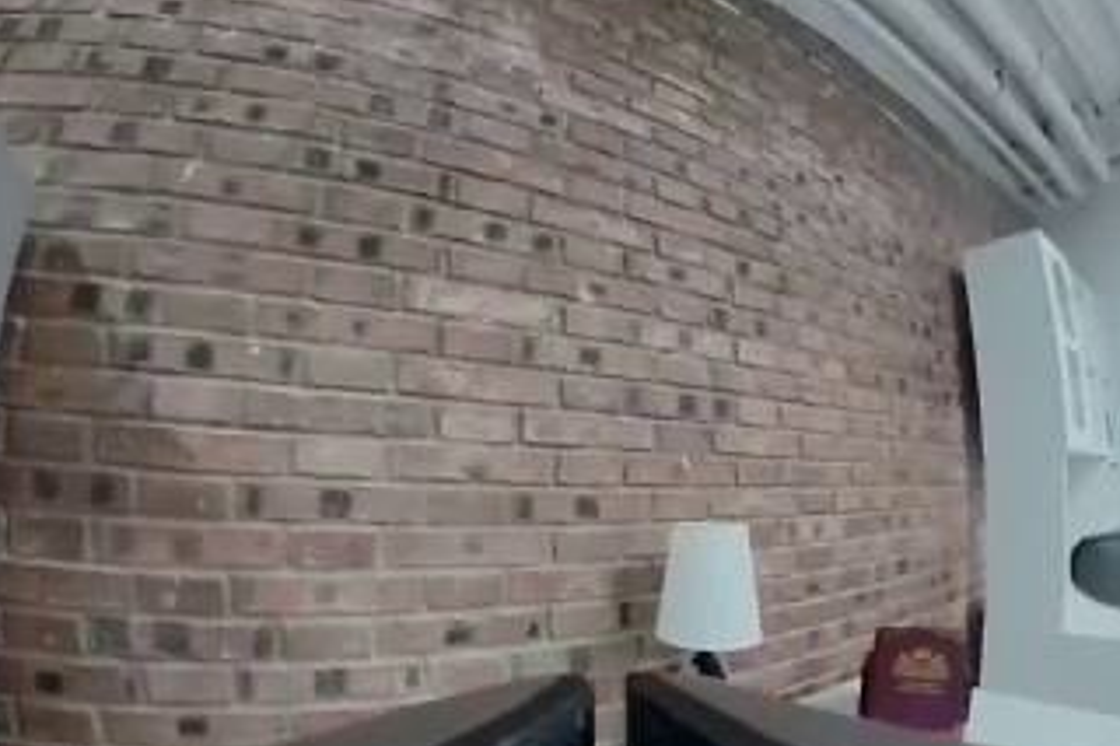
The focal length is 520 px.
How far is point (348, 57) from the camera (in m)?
0.70
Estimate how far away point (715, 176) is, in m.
1.04
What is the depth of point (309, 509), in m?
0.62
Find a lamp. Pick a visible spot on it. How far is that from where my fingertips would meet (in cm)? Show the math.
Where the fingertips would meet: pixel (640, 649), depth ≈ 11.0 cm
Lamp: pixel (708, 607), depth ≈ 70.6 cm
Forward = object depth - fingertip depth = 70.6 - 11.0 = 59.6 cm
Right of the fingertips ≈ 13.9 cm
Down from the fingertips ≈ 22.8 cm
Straight-line distance = sqrt(forward^2 + right^2 + down^2) = sqrt(59.6^2 + 13.9^2 + 22.8^2) = 65.3 cm
